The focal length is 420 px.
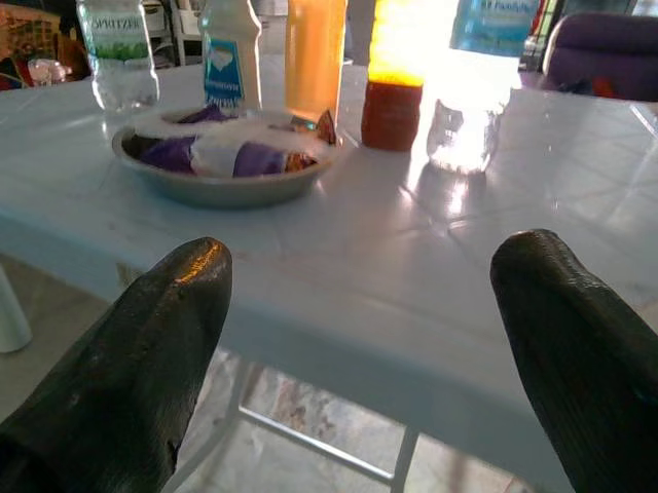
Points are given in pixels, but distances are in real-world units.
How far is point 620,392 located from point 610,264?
22.4 cm

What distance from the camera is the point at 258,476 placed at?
89.0cm

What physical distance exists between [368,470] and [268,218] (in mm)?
653

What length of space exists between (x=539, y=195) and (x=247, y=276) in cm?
24.0

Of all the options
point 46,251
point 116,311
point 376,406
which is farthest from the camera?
point 46,251

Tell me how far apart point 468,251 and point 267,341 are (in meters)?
0.129

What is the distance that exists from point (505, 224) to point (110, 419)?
0.271 m

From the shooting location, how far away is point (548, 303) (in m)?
0.077

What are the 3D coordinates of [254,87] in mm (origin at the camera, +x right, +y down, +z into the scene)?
(-72, -153, 413)

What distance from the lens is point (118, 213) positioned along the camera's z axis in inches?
10.05

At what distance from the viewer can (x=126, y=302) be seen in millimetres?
69

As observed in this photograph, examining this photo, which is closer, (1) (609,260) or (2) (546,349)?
(2) (546,349)

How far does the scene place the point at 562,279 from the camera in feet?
0.250

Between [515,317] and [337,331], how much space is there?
10.3 cm

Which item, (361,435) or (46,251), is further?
(361,435)

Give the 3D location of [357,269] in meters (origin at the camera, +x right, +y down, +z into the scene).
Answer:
(0.016, 0.015, 0.222)

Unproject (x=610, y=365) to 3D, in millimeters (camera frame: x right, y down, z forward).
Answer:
(42, 18, 62)

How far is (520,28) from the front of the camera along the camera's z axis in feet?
0.954

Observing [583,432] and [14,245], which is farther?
[14,245]

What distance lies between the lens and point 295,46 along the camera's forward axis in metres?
0.374

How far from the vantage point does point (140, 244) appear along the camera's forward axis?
0.743 feet

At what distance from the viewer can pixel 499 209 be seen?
29.9cm

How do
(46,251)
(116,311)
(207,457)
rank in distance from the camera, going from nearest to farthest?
(116,311) → (46,251) → (207,457)
